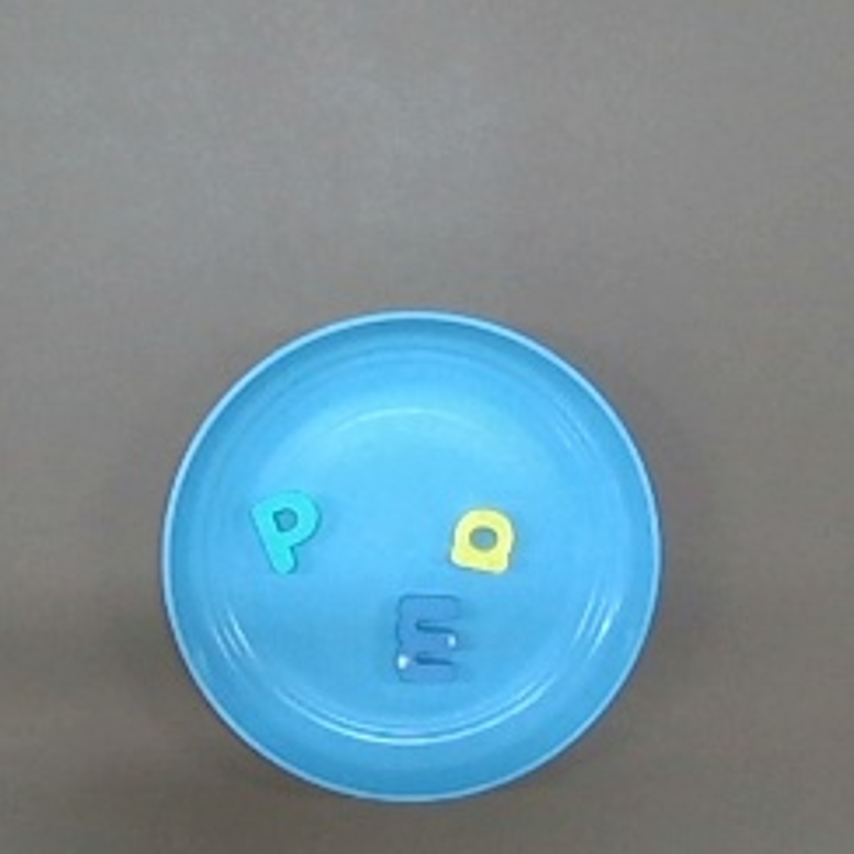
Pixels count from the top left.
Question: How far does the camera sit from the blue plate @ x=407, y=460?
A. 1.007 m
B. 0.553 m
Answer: B

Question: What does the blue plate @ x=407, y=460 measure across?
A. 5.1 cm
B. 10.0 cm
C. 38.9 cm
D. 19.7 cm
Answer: D

